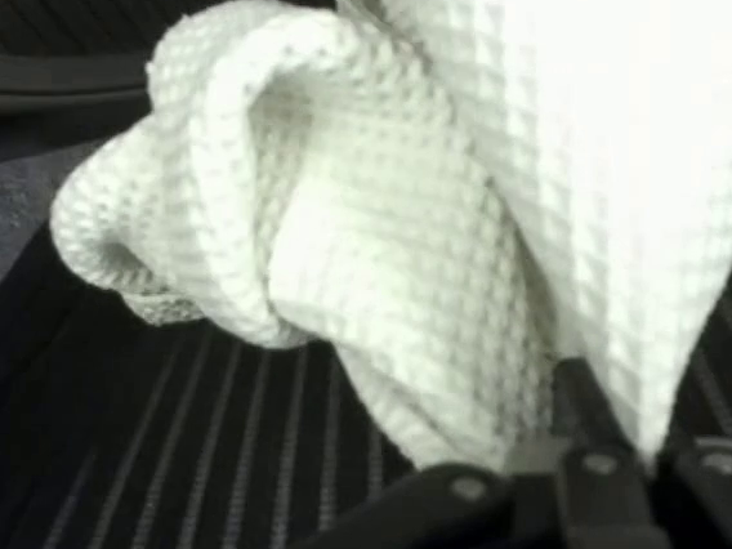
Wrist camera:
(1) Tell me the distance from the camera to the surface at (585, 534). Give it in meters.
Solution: 0.101 meters
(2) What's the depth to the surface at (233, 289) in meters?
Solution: 0.180 meters
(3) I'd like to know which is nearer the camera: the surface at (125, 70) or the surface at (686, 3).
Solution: The surface at (686, 3)
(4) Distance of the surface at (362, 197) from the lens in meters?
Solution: 0.178 meters
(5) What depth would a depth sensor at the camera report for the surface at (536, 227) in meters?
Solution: 0.156 meters
